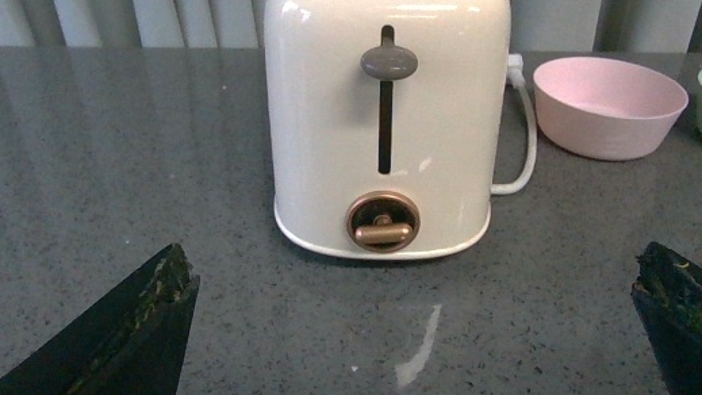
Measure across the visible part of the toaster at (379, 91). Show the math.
Physical span ≈ 11.8 cm
Edges: (268, 91), (503, 91)
Span in pixels = 503 − 268 = 235 px
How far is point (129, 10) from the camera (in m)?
0.64
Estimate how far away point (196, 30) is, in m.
0.62
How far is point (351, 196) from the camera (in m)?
0.28
